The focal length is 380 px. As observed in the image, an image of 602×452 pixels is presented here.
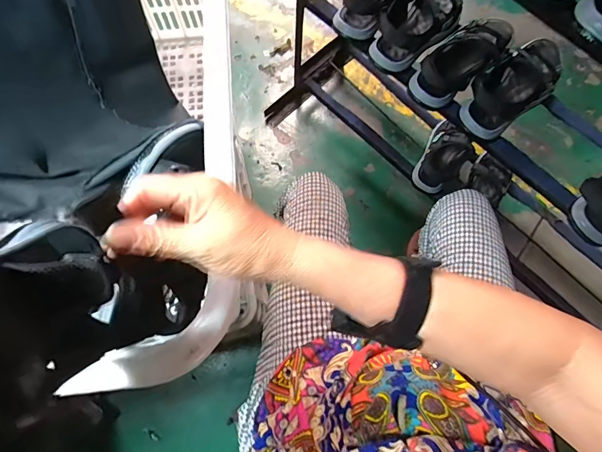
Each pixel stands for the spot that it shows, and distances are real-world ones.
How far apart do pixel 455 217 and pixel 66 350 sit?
54.5cm

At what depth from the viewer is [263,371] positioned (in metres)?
0.528

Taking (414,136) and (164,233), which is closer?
(164,233)

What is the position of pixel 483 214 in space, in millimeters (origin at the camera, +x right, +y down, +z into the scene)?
(302, -20, 611)

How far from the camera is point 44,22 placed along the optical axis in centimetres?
43.6

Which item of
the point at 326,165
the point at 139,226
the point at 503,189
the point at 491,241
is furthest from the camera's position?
the point at 326,165

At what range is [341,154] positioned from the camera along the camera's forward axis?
116.2 centimetres

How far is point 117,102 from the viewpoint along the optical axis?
0.569 meters

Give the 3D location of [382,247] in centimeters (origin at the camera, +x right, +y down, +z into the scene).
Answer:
(23.8, 6.1, 108.1)

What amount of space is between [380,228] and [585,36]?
71.9 centimetres

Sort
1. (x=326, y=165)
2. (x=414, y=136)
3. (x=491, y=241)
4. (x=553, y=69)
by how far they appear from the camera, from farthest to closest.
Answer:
(x=414, y=136) > (x=326, y=165) > (x=553, y=69) > (x=491, y=241)

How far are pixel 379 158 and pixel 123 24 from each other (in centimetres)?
81.0

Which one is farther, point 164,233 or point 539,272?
point 539,272

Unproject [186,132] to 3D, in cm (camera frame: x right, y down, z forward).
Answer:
(-13.9, -11.4, 45.7)

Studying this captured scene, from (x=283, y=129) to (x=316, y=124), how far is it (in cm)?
10.5

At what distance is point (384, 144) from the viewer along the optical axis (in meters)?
1.068

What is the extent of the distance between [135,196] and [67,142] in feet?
1.211

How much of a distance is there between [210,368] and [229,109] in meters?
0.760

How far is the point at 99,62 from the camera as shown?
52.4 centimetres

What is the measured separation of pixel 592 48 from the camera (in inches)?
18.06

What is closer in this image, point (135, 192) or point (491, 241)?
point (135, 192)

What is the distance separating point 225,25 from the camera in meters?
0.461

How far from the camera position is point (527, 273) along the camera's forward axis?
996 millimetres
